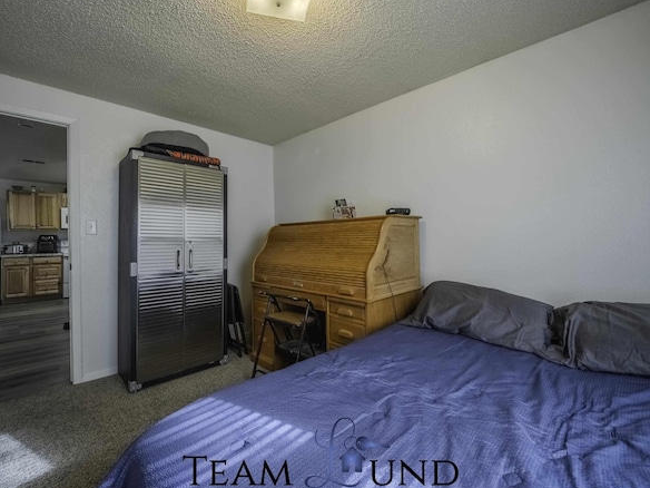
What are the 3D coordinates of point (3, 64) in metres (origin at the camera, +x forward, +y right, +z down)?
(2.09, -2.26, -1.27)

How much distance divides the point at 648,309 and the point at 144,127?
390 centimetres

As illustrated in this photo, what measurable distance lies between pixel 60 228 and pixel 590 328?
8775 millimetres

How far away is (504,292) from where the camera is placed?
6.59 ft

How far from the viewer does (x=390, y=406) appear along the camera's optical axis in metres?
1.15

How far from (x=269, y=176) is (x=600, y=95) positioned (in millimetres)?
3231

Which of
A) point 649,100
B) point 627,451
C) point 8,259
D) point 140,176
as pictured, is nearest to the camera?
point 627,451

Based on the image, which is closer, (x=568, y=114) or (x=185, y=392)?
(x=568, y=114)

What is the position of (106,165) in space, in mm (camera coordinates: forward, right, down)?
(2735, -1988, -717)

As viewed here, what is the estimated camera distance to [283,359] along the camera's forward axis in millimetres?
2762

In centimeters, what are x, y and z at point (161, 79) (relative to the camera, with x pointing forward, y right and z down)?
(232, -127, -128)

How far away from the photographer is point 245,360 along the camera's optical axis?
3.10 meters

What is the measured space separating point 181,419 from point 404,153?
248 centimetres

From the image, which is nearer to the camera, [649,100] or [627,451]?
[627,451]

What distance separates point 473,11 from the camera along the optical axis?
5.54ft

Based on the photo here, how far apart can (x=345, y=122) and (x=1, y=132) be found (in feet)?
12.9

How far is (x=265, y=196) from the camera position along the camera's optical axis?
397cm

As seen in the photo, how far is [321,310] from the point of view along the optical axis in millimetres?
2419

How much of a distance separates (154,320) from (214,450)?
2026 millimetres

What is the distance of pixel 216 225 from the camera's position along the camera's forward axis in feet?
9.58

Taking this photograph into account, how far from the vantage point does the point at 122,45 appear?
189 centimetres

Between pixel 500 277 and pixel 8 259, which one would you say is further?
pixel 8 259

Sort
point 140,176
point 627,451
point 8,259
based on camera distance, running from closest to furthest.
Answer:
point 627,451, point 140,176, point 8,259
